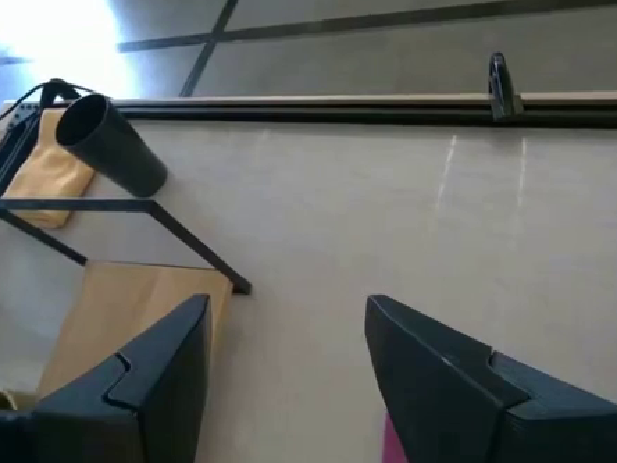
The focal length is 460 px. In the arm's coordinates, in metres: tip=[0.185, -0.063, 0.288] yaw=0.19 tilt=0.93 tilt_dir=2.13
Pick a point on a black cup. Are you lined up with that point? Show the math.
Black cup: at (97, 135)
Going straight down, the gripper lands at: (441, 427)
Offset right in the picture ≈ -0.288 m
Offset up in the picture ≈ 0.293 m
Picture right, in the arm's axes = (cos(yaw), sin(yaw)) = (cos(0.19), sin(0.19)) = (0.982, 0.189)
Picture up, in the arm's axes = (-sin(yaw), cos(yaw)) = (-0.189, 0.982)
Move = offset right × picture right + offset up × picture up = -0.288 × (0.982, 0.189) + 0.293 × (-0.189, 0.982) = (-0.338, 0.233) m
Target = tip + move = (0.185, -0.063) + (-0.338, 0.233) = (-0.153, 0.170) m
Distance to move = √((-0.338)² + 0.233²) = 0.411 m
Lined up (within 0.02 m)? 0.411 ≥ 0.02, so no
